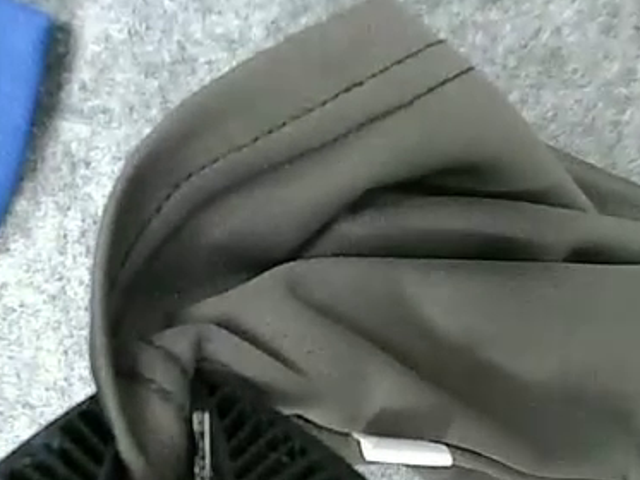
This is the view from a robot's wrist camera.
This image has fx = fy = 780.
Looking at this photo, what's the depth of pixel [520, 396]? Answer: 177 mm
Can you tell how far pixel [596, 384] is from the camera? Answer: 180 mm
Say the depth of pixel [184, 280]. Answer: 148 mm
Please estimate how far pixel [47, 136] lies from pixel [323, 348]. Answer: 75 mm
